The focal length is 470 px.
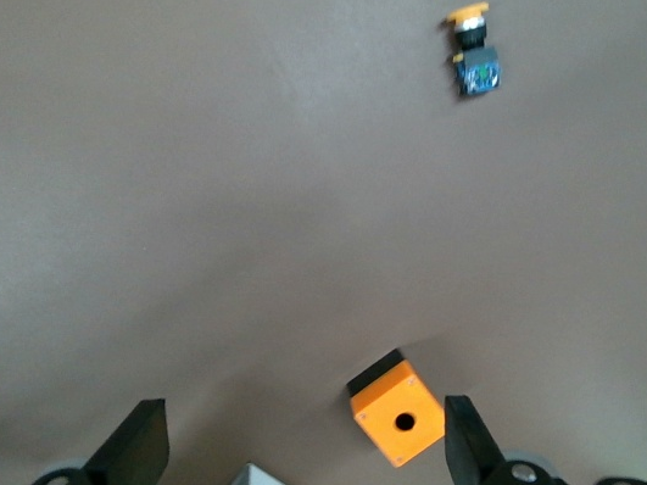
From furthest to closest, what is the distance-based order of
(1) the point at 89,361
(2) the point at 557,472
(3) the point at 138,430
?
(2) the point at 557,472
(1) the point at 89,361
(3) the point at 138,430

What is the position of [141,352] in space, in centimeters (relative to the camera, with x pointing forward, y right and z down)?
(49.3, -18.7, 11.4)

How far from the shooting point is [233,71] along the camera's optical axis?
44.1cm

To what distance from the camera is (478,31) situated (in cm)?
42.5

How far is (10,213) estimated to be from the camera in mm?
453

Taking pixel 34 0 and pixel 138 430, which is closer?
pixel 138 430

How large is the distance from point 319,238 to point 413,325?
142mm

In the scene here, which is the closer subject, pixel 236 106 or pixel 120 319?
pixel 236 106

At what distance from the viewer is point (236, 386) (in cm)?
50.9

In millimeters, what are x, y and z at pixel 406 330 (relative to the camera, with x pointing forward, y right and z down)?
(512, 90, 96)

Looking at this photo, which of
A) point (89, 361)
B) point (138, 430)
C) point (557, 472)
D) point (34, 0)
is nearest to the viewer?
point (138, 430)

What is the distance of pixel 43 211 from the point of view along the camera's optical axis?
454mm

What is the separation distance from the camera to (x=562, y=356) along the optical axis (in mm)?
537

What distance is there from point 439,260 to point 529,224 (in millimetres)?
105

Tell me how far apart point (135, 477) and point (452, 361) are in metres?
0.448

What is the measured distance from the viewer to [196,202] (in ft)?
1.525

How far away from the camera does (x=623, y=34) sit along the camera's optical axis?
1.514 ft

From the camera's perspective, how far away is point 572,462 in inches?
22.40

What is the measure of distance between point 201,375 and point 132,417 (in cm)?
38.0

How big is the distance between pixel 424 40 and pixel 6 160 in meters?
0.410

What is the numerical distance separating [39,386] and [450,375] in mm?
436

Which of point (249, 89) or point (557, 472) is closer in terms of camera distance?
point (249, 89)

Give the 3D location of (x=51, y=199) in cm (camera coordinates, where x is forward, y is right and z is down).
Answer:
(45.3, -25.9, -4.1)
